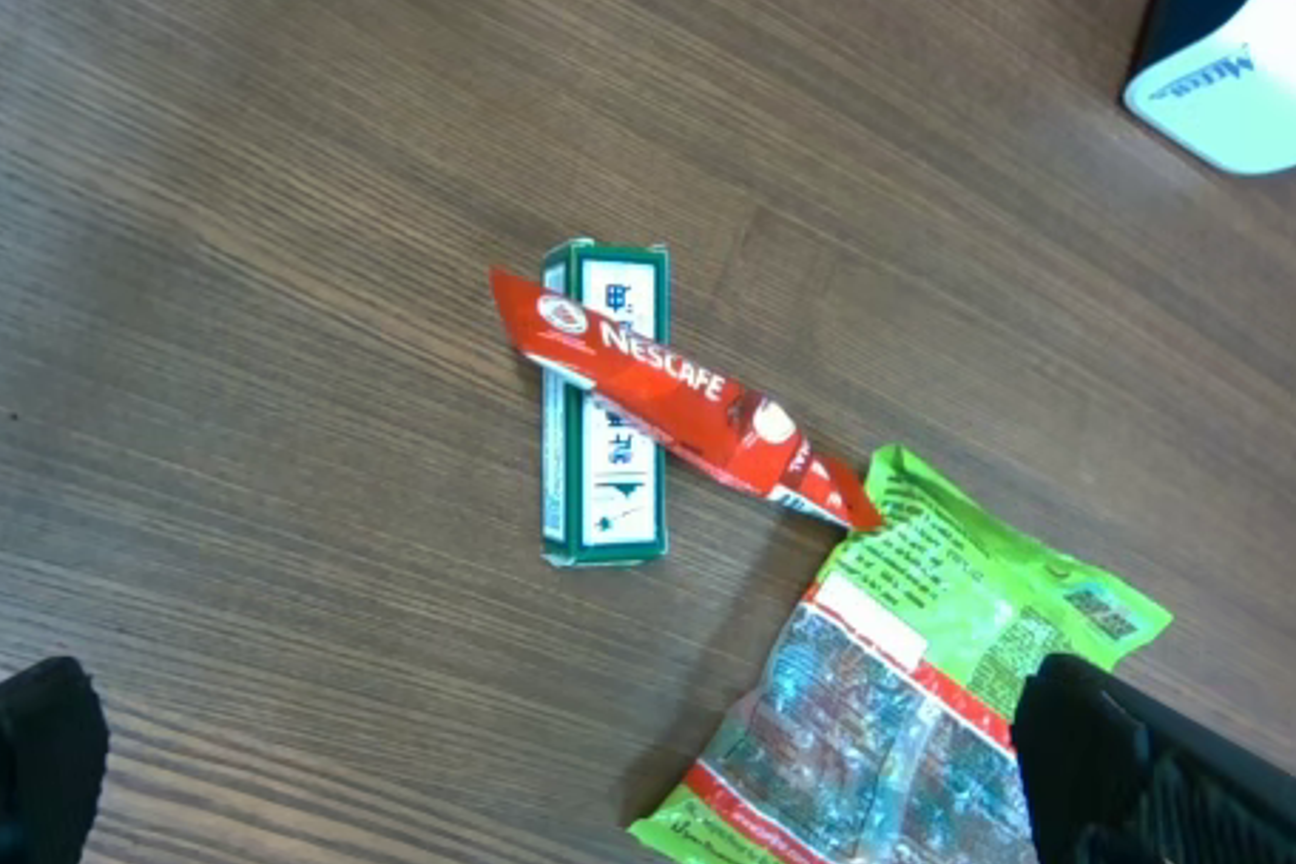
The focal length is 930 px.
[request] For a grab at the centre of this view, which way would the grab be too far relative to the snack packet at [851, 788], left or right?
[reply] Left.
[request] Going from the bottom of the image toward the top, which do you get to later: the snack packet at [851, 788] or the red coffee stick sachet at [697, 410]?
[reply] The red coffee stick sachet.
